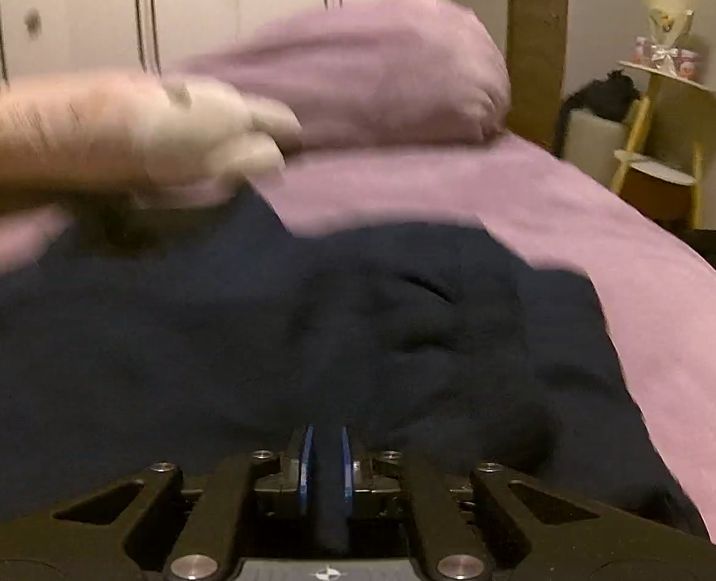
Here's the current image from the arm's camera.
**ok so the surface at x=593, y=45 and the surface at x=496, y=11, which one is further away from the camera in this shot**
surface at x=496, y=11

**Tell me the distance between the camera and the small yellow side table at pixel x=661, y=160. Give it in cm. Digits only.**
163.7

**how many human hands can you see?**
just one

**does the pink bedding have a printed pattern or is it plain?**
the pink bedding looks plain, with no printed pattern.

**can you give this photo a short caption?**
gripper over dark clothing on a bed

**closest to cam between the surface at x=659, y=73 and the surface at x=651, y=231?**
surface at x=651, y=231

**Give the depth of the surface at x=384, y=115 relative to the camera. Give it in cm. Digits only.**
58.9

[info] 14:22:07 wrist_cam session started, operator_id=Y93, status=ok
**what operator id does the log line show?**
the operator id in the log line is Y93.

